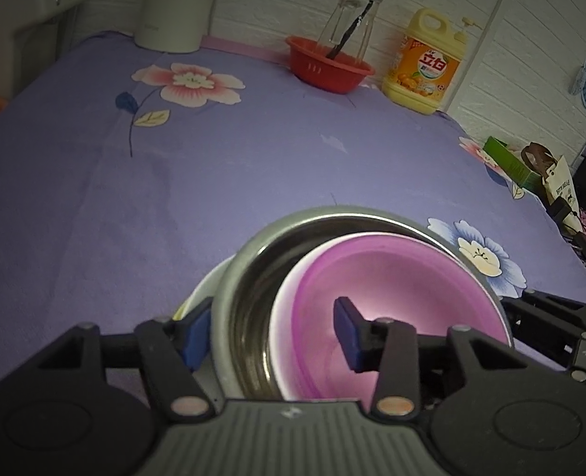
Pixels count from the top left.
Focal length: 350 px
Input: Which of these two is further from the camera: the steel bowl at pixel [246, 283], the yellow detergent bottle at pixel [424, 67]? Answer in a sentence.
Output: Between the steel bowl at pixel [246, 283] and the yellow detergent bottle at pixel [424, 67], the object deeper in the scene is the yellow detergent bottle.
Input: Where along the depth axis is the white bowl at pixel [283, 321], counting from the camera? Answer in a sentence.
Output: The distance between the lens and the white bowl at pixel [283, 321] is 12.1 cm.
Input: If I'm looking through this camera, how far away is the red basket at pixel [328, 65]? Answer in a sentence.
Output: The distance from the camera to the red basket at pixel [328, 65] is 55.6 cm.
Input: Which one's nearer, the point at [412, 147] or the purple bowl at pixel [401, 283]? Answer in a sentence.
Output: Comparing the point at [412, 147] with the purple bowl at pixel [401, 283], the nearer to the camera is the purple bowl at pixel [401, 283].
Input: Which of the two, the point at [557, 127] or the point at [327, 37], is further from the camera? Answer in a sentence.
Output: Measured from the camera, the farther of the point at [557, 127] and the point at [327, 37] is the point at [557, 127].
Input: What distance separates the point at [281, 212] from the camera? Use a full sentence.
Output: The camera's distance to the point at [281, 212] comes out to 29.4 cm.
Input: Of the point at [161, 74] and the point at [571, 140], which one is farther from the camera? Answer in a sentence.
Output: Of the two, the point at [571, 140] and the point at [161, 74], the farther is the point at [571, 140].
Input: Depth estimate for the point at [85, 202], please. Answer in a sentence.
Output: From the viewpoint of this photo, the point at [85, 202] is 22.5 cm away.
